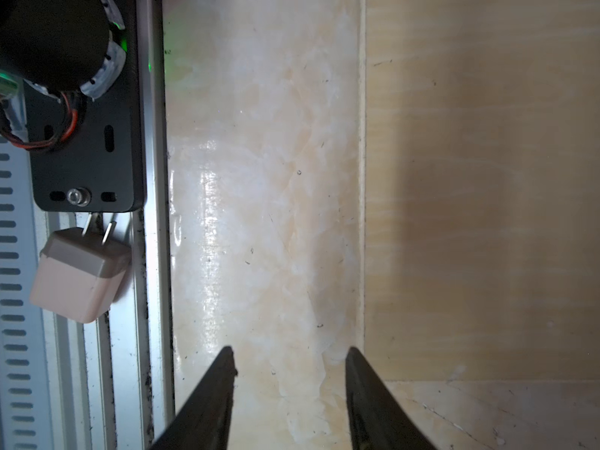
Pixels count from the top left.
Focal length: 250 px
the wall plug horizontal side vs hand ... left
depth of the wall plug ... 6 inches
